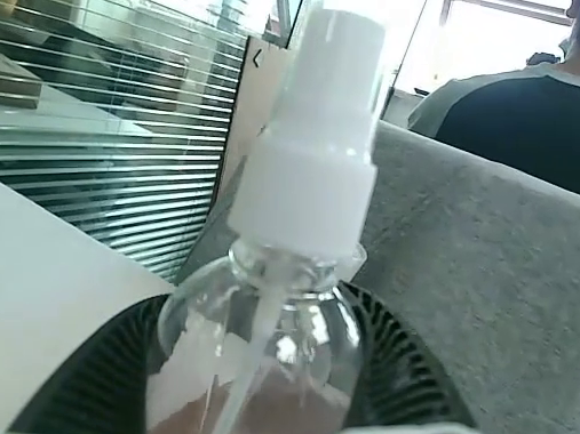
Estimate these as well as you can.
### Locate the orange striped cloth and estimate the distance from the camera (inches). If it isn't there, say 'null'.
null

### I'm checking: pixel x=98, y=342 further than 5 inches from the camera?
No

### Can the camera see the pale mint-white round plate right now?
No

### Determine whether pixel x=540, y=39 is positioned at a distance of less than 50 inches from the camera.
No

### Please report the distance between the lens and the bottle near x=290, y=336. If it isn't there, say 'null'.
3.9 inches

